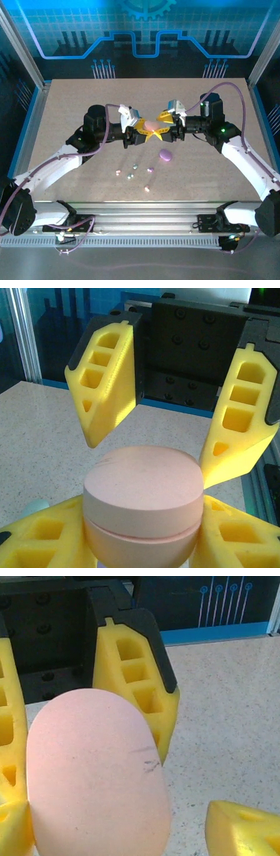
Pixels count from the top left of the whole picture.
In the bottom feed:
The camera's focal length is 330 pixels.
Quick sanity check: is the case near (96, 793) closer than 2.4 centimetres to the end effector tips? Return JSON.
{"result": true}
